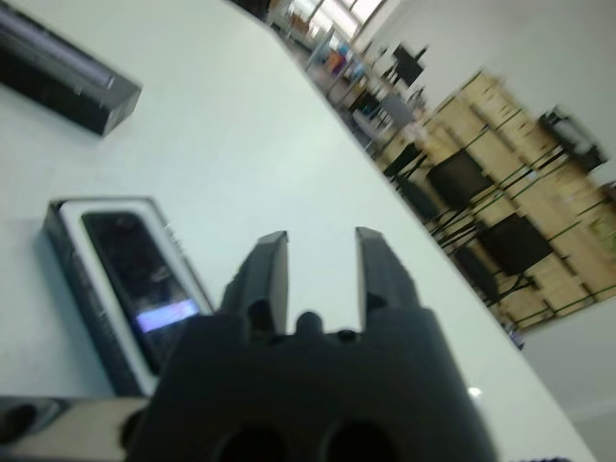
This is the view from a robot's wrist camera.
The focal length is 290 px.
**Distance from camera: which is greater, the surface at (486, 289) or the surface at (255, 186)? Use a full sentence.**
Of the pair the surface at (486, 289) and the surface at (255, 186), the one farther out is the surface at (486, 289).

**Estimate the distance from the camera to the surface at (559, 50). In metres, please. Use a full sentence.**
The scene depth at the surface at (559, 50) is 2.45 meters.

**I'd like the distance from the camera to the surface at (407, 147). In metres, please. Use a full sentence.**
From the lens, the surface at (407, 147) is about 2.45 meters away.

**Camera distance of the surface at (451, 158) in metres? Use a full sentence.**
The surface at (451, 158) appears at a camera distance of 2.49 meters.

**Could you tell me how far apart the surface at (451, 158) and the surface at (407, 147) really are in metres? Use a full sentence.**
Going straight from the surface at (451, 158) to the surface at (407, 147) covers 0.41 meters.

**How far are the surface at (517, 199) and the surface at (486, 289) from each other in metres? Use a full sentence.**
The surface at (486, 289) lies at a distance from the surface at (517, 199) of about 0.91 meters.

